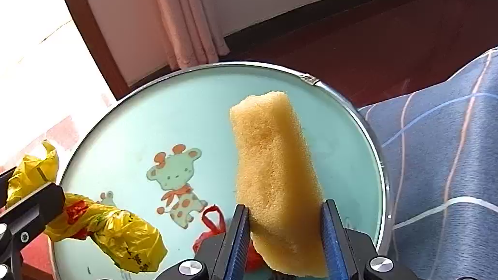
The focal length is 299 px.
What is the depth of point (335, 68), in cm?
118.9
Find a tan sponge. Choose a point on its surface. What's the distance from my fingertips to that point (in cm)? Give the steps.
Where the fingertips would meet: at (284, 219), depth ≈ 12.9 cm
Tan sponge: at (274, 177), depth ≈ 11.5 cm
Ahead = object depth - fingertip depth = 11.5 - 12.9 = -1.4 cm
Right of the fingertips ≈ -0.4 cm
Down from the fingertips ≈ -2.1 cm
Total distance = √(ahead² + right² + down²) = √((-1.4)² + (-0.4)² + (-2.1)²) = 2.6 cm
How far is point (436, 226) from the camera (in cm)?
15.2
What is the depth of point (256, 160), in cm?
12.0
